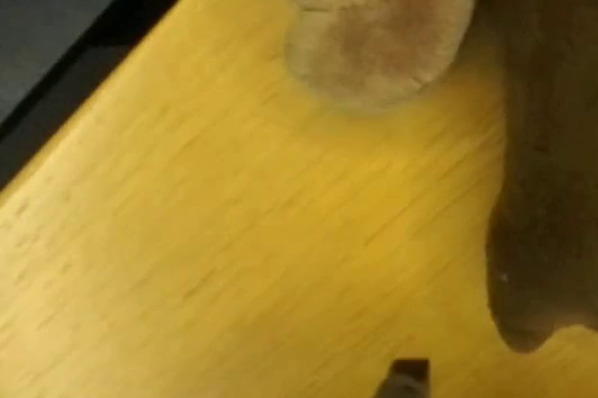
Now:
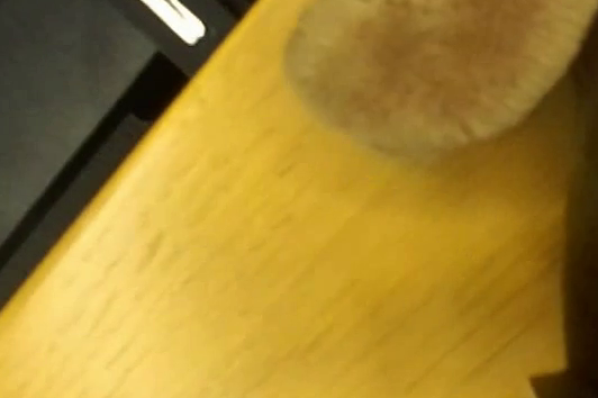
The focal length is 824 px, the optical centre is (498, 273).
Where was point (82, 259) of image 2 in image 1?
[100, 118]
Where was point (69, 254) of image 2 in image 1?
[89, 114]
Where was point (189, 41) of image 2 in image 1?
out of view
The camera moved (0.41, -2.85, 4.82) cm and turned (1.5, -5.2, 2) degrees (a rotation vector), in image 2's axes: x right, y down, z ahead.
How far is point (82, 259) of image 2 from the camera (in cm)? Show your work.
Match in image 1: (100, 118)
Lens distortion: small
Without the rotation = (100, 118) rotated by (-1.5, 5.2, -2) degrees = (186, 158)
Shift in x = 186 - 82 = 104 px
Pixels from centre = 186 - 498 = -312 px
Depth = (focal length * move right - pixels from centre * move ahead) / shift = (824 * 0.41 - (-312) * 4.82) / 104 = (337.84 - (-1503.84)) / 104 = 1841.68 / 104 = 17.7 cm
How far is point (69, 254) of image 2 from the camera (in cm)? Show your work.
Match in image 1: (89, 114)
Lens distortion: small
Without the rotation = (89, 114) rotated by (-1.5, 5.2, -2) degrees = (175, 155)
Shift in x = 175 - 69 = 106 px
Pixels from centre = 175 - 498 = -323 px
Depth = (focal length * move right - pixels from centre * move ahead) / shift = (824 * 0.41 - (-323) * 4.82) / 106 = (337.84 - (-1556.86)) / 106 = 1894.7 / 106 = 17.9 cm
